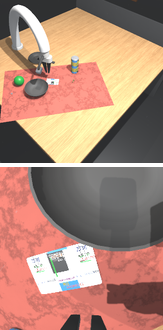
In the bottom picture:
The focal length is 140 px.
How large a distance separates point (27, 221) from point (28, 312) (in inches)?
5.57

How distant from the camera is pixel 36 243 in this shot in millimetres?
158

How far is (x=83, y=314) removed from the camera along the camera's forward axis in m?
0.18

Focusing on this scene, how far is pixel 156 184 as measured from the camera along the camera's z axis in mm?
115

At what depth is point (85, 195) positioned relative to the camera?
5.18 inches

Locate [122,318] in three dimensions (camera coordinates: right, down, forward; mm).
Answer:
(57, 101, 170)

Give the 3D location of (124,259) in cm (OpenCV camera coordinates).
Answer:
(4.8, 1.2, 14.7)

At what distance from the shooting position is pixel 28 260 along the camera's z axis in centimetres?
16.5

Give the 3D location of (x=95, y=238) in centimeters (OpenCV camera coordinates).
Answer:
(1.2, -0.8, 11.4)

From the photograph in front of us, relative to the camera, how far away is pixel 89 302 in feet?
0.56

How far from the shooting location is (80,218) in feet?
0.41

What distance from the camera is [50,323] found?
192 mm

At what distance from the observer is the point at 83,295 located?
168 mm
